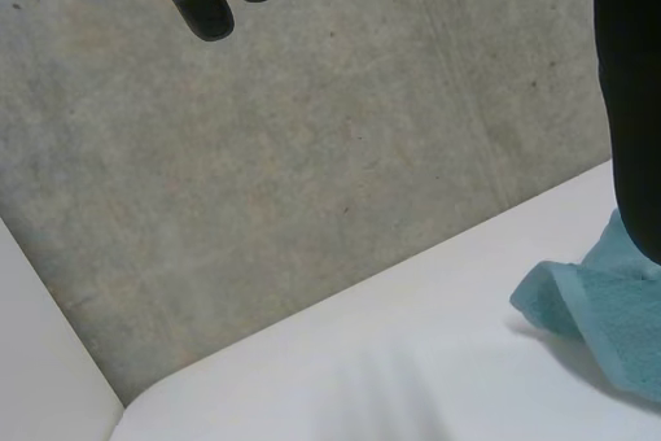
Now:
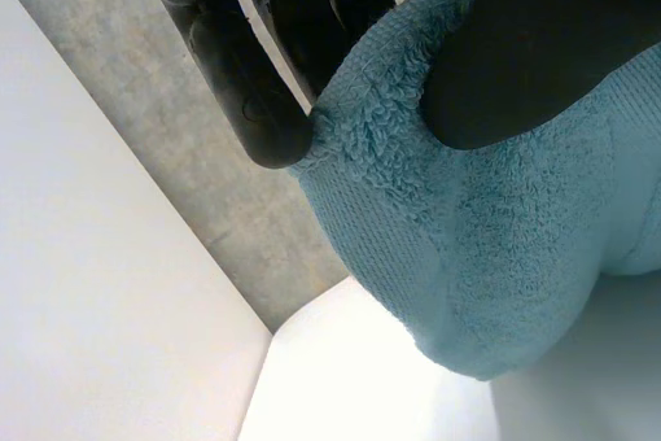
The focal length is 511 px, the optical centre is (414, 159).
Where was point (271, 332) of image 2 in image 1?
[123, 404]
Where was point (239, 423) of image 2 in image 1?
out of view
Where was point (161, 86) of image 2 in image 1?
[40, 140]
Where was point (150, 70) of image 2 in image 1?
[31, 122]
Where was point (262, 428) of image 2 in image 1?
out of view
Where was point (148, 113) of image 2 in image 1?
[20, 166]
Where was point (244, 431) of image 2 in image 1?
out of view
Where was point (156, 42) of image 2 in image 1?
[42, 94]
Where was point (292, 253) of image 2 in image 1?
[159, 324]
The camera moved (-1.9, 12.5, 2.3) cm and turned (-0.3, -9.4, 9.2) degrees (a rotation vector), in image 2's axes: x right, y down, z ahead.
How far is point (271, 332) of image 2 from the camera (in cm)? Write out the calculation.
In image 1: (123, 404)
Lens distortion: small
Without the rotation = (123, 404) rotated by (0.3, 9.4, -9.2) degrees = (264, 418)
Shift in y = 418 − 332 = 86 px
Pixels from centre = 418 − 159 = 259 px
Depth = (focal length × move down − pixels from centre × move ahead) ÷ shift = (511 × 12.5 − 259 × 2.3) ÷ 86 = (6387.5 − 595.7) ÷ 86 = 5791.8 ÷ 86 = 67.3 cm
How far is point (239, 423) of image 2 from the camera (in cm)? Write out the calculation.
In image 1: out of view, so can't triangulate
Estimated depth ≈ 47.3 cm
